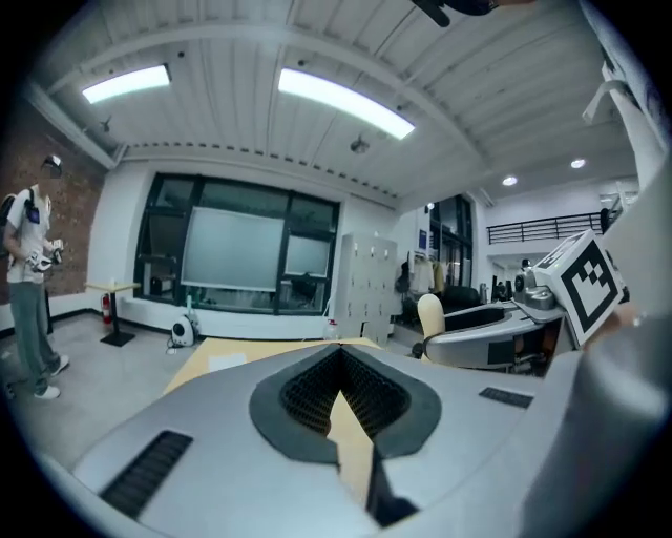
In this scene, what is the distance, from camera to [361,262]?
2290 millimetres

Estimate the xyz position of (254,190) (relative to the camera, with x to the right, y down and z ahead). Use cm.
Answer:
(-142.8, -131.7, 237.6)

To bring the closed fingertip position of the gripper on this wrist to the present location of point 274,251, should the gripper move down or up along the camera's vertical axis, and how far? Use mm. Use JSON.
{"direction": "up", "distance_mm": 317}

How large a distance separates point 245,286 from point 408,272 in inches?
115.76

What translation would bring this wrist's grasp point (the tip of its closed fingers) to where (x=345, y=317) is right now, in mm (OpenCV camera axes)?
(102, 661, 2074)

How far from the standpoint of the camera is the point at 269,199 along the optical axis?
2.481 metres

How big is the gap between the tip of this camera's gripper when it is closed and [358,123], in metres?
2.127

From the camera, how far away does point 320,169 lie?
7.835 ft

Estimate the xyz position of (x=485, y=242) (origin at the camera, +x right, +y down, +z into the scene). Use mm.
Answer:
(6414, -1106, 5392)

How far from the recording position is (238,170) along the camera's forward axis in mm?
2000

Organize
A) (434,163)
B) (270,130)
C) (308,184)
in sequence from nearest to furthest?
(270,130) → (434,163) → (308,184)

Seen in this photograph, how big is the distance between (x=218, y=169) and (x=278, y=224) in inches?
52.70

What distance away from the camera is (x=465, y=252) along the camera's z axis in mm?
5091

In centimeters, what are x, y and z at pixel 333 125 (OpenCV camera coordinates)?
(-5.6, -164.3, 147.1)

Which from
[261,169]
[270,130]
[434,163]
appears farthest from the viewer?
[261,169]

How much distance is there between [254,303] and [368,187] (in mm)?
2879

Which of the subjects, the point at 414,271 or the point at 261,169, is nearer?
the point at 261,169

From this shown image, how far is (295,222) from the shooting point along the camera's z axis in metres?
2.680

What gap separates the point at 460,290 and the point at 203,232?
11.159ft

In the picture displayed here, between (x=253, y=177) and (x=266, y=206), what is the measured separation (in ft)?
1.741

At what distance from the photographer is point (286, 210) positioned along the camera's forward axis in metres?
2.601

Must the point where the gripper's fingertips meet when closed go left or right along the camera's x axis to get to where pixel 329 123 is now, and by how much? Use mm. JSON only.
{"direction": "left", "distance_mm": 111}

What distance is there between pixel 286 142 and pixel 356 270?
6.728ft

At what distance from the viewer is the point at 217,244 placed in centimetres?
215.0

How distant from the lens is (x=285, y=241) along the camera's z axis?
2566mm

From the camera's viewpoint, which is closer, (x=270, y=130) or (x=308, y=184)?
(x=270, y=130)

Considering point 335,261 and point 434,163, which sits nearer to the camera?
point 434,163
